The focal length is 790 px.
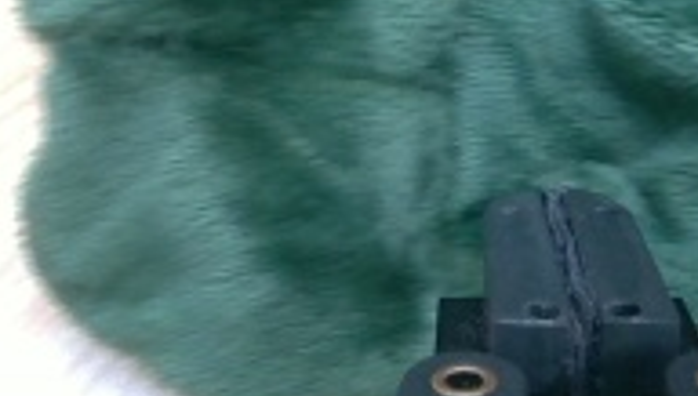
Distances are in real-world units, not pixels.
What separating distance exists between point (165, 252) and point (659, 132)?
8.0 centimetres

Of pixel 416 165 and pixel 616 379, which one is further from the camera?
pixel 416 165

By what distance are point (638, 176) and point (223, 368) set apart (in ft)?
0.232

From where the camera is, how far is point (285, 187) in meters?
0.128

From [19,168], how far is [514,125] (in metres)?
0.105

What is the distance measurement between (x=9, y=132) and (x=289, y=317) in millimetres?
88

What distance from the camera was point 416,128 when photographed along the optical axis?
0.447ft

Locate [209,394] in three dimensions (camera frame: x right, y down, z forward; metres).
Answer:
(-0.021, 0.031, 0.127)

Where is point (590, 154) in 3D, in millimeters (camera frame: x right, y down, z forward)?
(38, -7, 120)

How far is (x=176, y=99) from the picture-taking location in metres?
0.128

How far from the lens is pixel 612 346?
2.83 inches

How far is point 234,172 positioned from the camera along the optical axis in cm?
12.5

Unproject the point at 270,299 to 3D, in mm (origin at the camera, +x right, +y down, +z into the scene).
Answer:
(-11, 16, 123)

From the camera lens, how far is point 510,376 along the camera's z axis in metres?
0.069

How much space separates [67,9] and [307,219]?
0.048 meters

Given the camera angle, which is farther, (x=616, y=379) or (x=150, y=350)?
(x=150, y=350)

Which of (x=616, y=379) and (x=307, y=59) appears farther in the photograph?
(x=307, y=59)

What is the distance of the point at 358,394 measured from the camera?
117 mm

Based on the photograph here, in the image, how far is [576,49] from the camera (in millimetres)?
129

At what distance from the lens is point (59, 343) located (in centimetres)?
15.9
